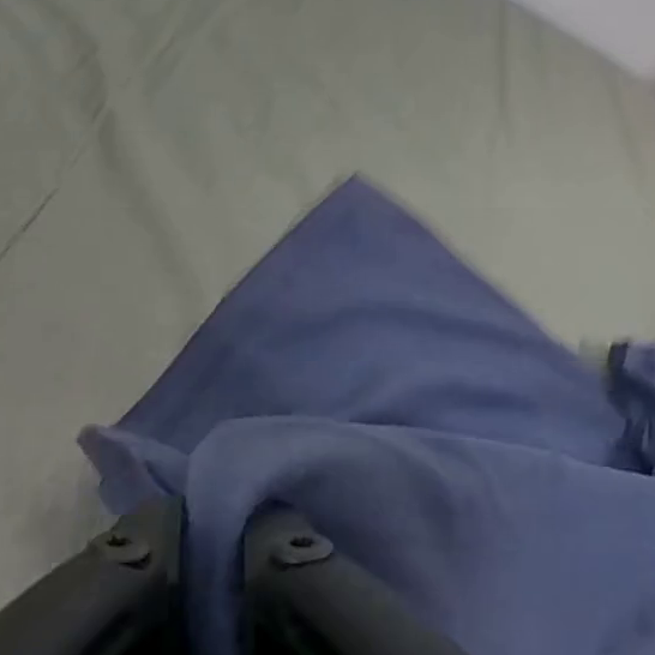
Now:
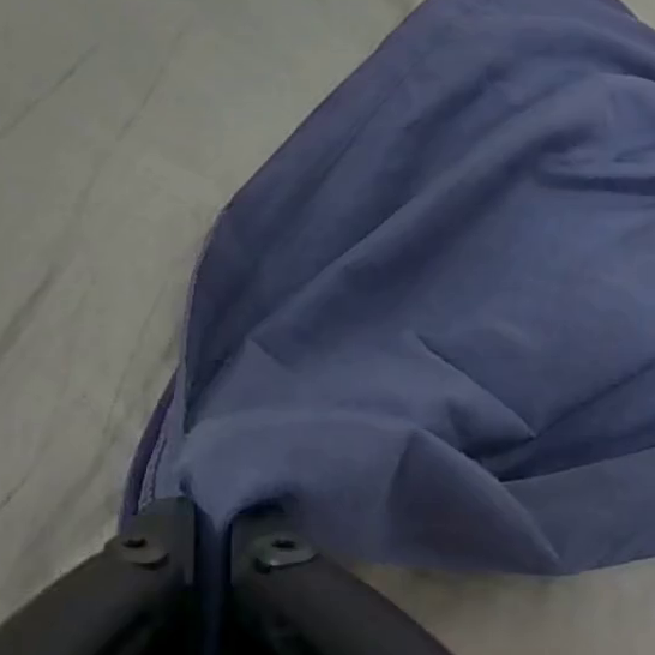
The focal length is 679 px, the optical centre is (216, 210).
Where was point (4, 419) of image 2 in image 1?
out of view
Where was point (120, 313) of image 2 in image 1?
out of view
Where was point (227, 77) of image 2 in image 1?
out of view
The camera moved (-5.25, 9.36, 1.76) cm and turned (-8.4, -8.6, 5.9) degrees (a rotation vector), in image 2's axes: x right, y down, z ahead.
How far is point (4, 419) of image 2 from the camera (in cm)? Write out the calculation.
Match in image 1: out of view, so can't triangulate
Depth by eye ≈ 16.8 cm
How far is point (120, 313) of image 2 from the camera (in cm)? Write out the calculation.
Match in image 1: out of view, so can't triangulate
Depth by eye ≈ 19.4 cm
